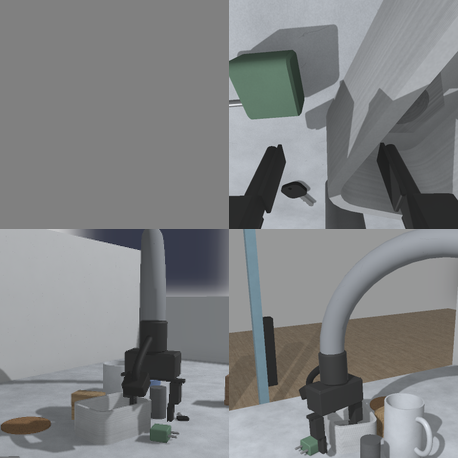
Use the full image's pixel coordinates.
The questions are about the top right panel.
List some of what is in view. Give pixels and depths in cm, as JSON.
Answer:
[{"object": "key", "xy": [296, 191], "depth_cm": 15.9}, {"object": "cylinder", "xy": [342, 216], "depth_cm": 12.2}, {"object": "plug", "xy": [265, 84], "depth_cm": 6.9}, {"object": "bin", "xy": [391, 88], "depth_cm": 4.5}]

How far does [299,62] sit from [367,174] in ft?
0.265

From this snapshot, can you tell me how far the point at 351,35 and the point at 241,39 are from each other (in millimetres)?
61

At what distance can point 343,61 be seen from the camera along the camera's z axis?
9.0 centimetres

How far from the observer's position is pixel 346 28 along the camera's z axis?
8.1 cm

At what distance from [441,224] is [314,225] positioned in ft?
0.712

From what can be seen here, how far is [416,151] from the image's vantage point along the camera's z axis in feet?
0.435

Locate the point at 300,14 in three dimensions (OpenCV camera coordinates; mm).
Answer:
(-22, -51, 74)

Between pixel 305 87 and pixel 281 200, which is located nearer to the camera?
pixel 305 87

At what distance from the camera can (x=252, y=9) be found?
70 millimetres

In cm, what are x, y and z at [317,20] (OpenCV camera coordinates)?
(-1.4, -4.9, 7.7)

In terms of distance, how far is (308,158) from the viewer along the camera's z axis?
13.5 cm

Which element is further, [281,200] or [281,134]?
[281,200]

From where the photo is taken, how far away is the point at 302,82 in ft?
0.309

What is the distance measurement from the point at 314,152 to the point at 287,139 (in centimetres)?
2.7

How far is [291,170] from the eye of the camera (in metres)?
0.143

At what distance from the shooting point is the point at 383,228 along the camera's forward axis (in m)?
0.244
